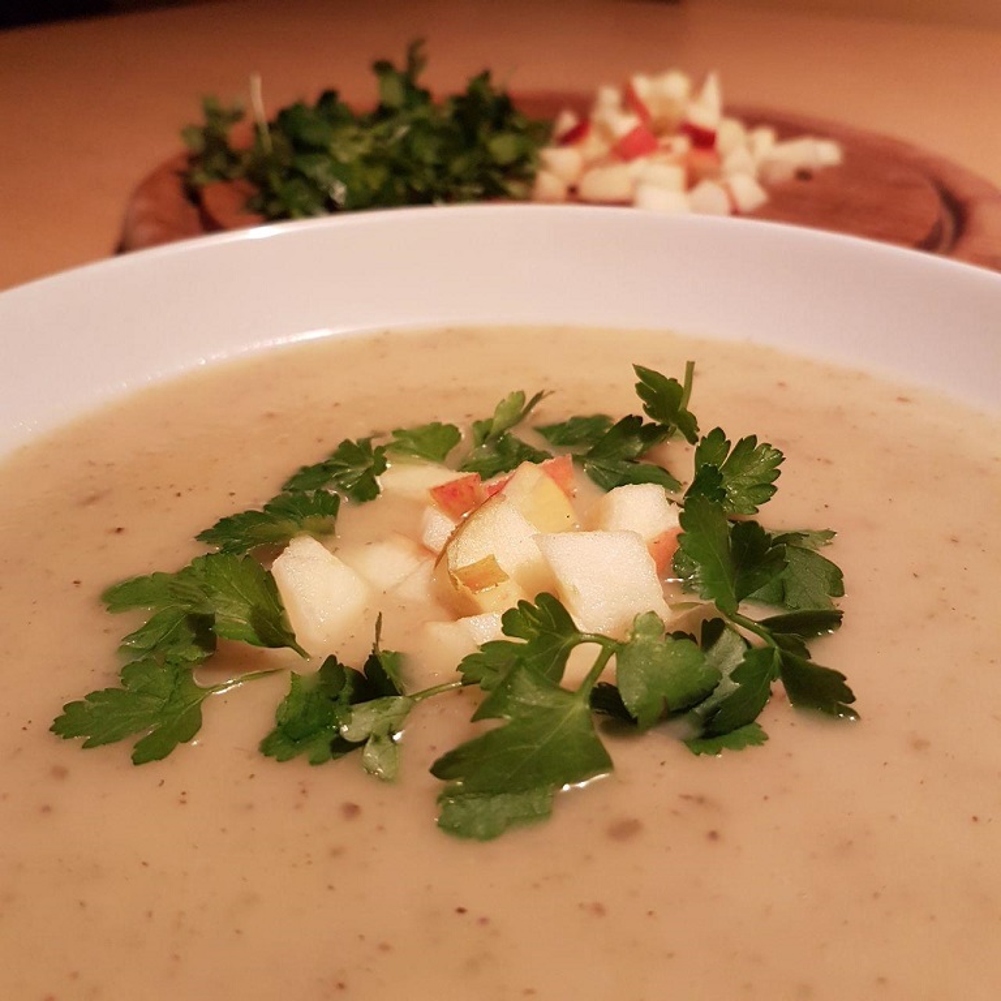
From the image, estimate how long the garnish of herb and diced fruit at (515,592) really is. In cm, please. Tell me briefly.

Approximately 9.8 centimeters.

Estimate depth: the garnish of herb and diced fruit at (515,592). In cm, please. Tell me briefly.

About 23.4 centimeters.

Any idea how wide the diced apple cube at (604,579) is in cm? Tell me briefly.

About 1.3 centimeters across.

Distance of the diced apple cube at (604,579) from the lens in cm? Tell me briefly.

22.9 centimeters, roughly.

